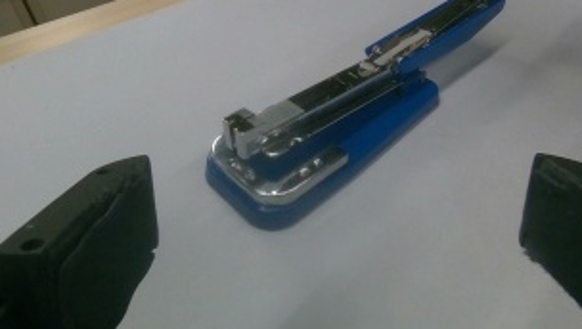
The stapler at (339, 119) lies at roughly 195 mm from the camera.
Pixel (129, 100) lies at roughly 250 mm from the camera.
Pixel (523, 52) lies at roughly 274 mm from the camera.
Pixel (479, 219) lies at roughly 180 mm from the camera.
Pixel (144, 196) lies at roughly 85 mm from the camera.
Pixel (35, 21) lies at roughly 1235 mm from the camera.
